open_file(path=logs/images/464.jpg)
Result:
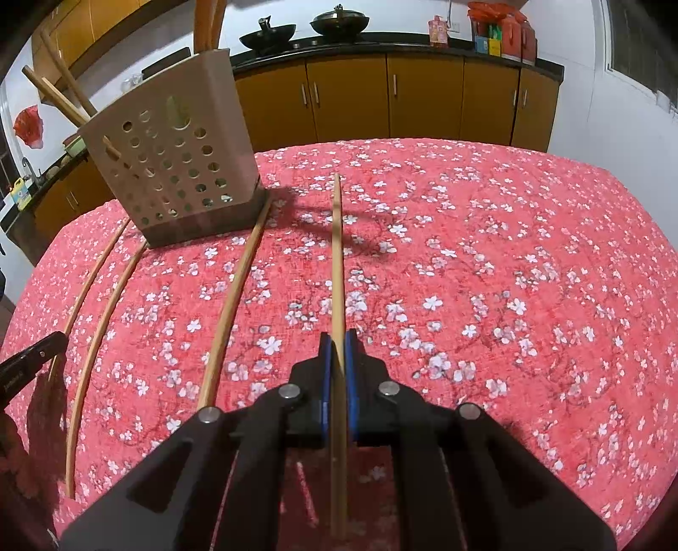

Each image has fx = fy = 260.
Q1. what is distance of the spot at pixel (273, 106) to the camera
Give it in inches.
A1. 40.7 in.

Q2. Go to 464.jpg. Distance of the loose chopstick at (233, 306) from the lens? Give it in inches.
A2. 6.0 in.

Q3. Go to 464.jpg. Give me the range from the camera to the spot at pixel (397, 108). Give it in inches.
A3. 42.5 in.

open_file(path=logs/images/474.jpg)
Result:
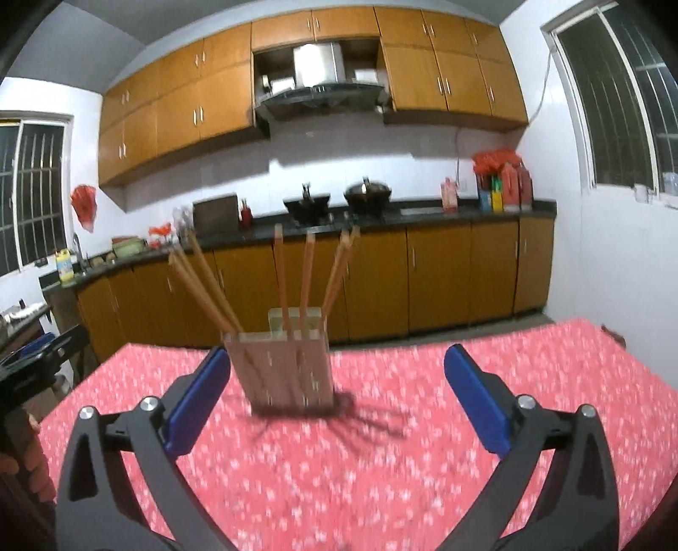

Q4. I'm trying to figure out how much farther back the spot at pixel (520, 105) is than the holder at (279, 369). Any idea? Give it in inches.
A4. 39.0 in.

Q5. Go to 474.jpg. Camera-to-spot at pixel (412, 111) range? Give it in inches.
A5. 56.3 in.

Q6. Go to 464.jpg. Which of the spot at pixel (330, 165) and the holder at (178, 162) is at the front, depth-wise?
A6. The holder at (178, 162).

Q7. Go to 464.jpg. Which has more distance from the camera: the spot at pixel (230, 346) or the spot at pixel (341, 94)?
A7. The spot at pixel (341, 94).

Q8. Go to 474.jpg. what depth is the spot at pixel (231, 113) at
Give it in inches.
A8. 54.3 in.

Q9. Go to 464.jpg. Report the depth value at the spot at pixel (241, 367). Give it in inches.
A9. 5.0 in.

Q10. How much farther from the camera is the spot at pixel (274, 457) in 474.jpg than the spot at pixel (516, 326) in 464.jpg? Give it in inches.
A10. 5.5 in.

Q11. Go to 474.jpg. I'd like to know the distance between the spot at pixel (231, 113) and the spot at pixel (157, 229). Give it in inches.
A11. 46.7 in.

